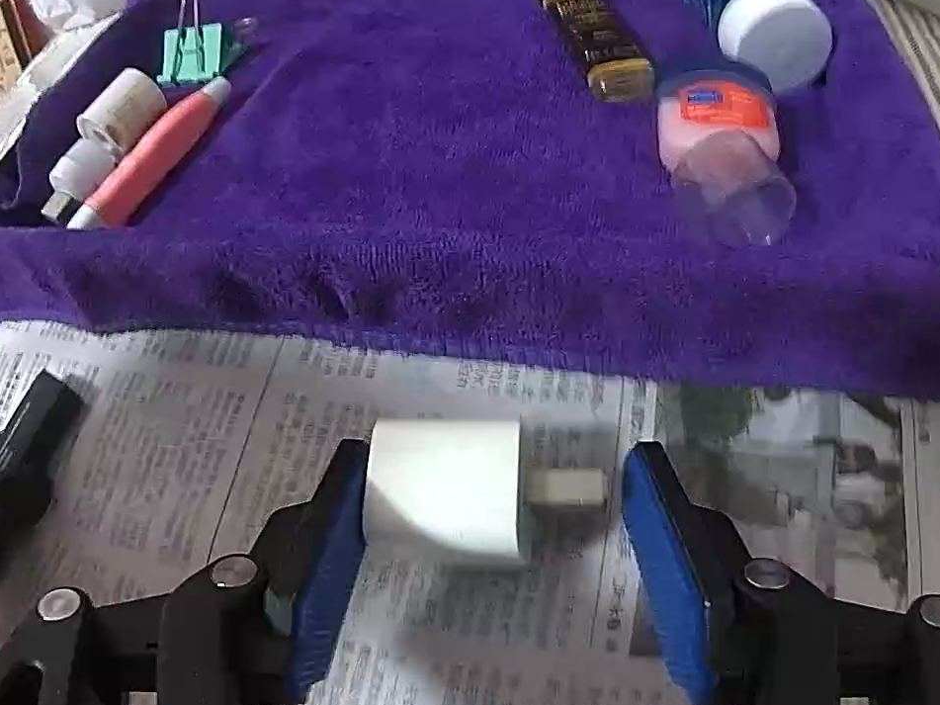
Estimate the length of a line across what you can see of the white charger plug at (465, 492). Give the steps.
True size ~ 4.4 cm
Edge pixels: (366, 485), (605, 502)
Size in pixels = sqrt((605 - 366)**2 + (502 - 485)**2) = 240 px
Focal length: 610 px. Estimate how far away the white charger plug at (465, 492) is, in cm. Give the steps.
Depth = focal length * true size / size in pixels = 610 * 4.4 / 240 = 11.2 cm
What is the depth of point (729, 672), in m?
0.06
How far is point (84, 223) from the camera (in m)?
0.17
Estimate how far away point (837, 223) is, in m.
0.14
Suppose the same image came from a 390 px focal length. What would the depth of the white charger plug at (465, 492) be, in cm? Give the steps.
Depth = focal length * true size / size in pixels = 390 * 4.4 / 240 = 7.2 cm
